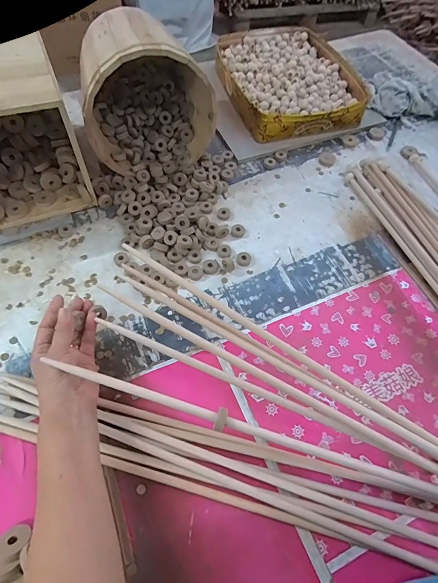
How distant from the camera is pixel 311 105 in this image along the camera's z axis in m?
0.714

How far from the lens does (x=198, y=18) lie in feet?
6.079

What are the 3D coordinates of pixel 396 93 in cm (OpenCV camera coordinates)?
(41.8, -46.6, 77.0)

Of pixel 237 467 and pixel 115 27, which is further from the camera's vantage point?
pixel 115 27

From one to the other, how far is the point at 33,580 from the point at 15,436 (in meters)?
0.194

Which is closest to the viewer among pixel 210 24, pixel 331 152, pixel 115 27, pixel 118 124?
pixel 115 27

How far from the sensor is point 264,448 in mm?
423

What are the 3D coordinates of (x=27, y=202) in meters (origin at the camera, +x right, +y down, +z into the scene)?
(-0.341, -0.160, 0.585)

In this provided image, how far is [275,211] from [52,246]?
414 mm

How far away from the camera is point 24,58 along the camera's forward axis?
1.604ft

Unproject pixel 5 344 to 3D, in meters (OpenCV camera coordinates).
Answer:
(-0.312, 0.077, 0.479)

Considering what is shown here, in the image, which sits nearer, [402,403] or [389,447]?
[389,447]

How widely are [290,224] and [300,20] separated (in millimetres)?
2257

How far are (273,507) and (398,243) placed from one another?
49.0cm

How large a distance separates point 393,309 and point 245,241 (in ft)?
0.900

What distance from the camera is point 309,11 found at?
2.076m

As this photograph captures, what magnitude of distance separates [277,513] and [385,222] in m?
0.523

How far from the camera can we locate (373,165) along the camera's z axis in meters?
0.660

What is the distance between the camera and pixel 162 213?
59.3 centimetres

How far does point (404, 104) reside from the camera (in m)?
0.779

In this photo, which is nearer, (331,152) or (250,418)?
(250,418)

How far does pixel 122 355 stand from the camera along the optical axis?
0.482 meters

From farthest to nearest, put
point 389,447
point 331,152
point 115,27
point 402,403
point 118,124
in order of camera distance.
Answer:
point 331,152
point 118,124
point 115,27
point 402,403
point 389,447
